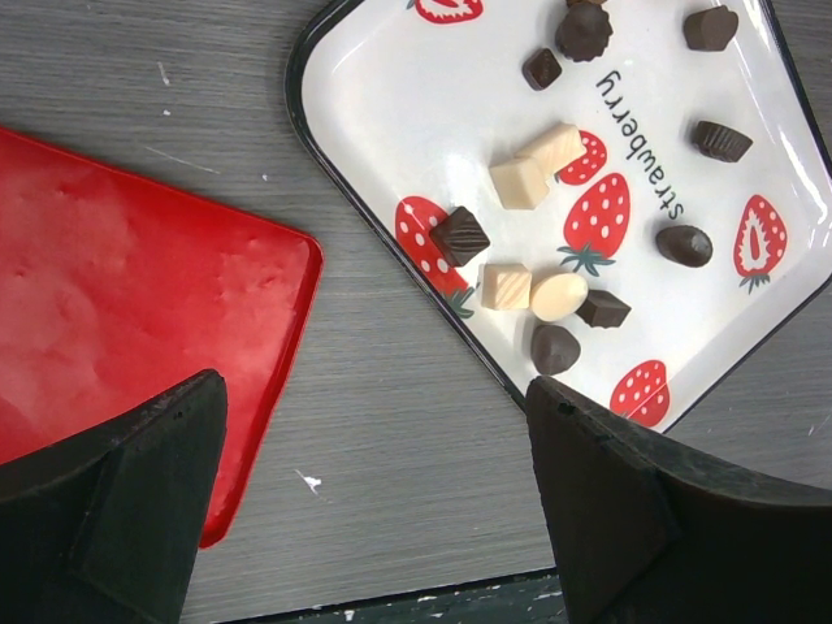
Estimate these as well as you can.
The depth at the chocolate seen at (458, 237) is 318 millimeters.
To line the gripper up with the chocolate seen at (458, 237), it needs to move 45 millimeters to the right.
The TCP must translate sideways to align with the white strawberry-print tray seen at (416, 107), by 21 millimeters to the right.
